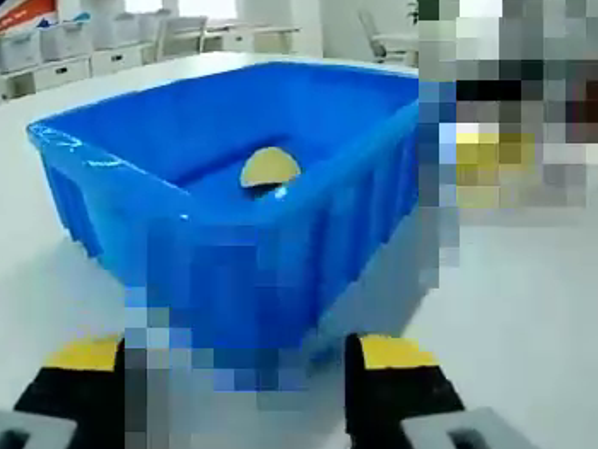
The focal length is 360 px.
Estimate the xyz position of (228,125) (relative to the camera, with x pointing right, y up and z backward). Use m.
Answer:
(-0.055, 0.078, -0.272)

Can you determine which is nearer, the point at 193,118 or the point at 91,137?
the point at 91,137

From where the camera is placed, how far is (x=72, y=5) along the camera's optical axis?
4589 millimetres

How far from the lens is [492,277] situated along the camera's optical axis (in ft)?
0.555

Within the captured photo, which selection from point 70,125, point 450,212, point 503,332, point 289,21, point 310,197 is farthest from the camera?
point 289,21

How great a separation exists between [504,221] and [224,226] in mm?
205

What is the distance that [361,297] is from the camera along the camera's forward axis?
162 millimetres

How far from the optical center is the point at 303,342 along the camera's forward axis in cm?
14.0

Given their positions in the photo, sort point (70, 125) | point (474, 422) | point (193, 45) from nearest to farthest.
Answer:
1. point (474, 422)
2. point (70, 125)
3. point (193, 45)

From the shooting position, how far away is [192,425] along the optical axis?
10.5 centimetres

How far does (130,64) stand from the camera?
6.566 ft

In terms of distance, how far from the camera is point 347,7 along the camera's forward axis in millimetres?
4276

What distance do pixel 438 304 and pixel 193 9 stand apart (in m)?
6.088

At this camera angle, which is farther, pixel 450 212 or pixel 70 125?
pixel 450 212

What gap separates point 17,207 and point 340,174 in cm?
25.1

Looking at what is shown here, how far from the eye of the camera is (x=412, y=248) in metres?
0.193

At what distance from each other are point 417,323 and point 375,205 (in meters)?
0.055

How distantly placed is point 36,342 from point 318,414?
0.121 meters

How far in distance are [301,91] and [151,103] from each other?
13.3cm

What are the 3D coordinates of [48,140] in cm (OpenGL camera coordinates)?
(-11.2, 3.5, -13.1)

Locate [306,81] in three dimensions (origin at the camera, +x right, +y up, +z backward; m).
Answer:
(0.009, 0.119, -0.285)

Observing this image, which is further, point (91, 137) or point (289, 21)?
point (289, 21)

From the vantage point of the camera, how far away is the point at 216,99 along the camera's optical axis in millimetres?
257
